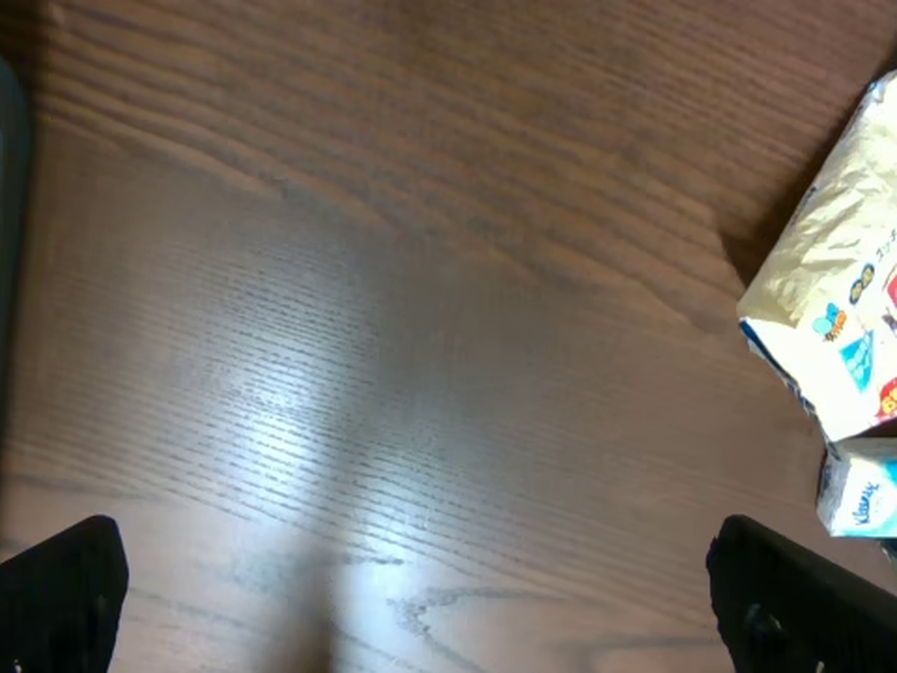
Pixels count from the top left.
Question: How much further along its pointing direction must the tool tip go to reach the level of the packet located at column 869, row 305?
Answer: Around 17.3 centimeters forward.

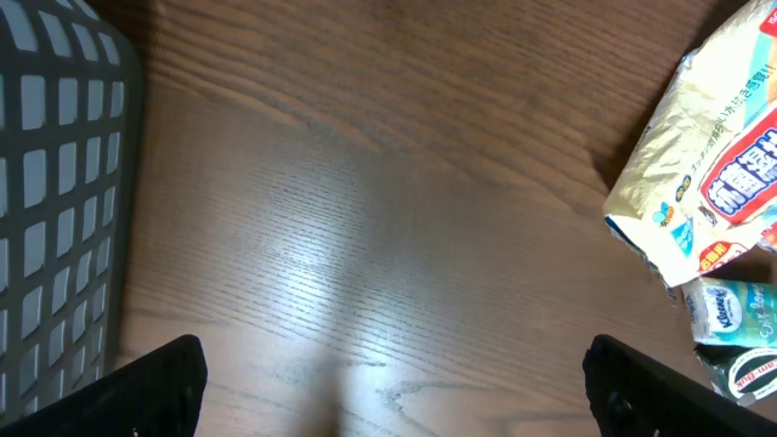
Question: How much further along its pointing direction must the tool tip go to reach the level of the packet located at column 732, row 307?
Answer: Around 18.2 centimeters forward.

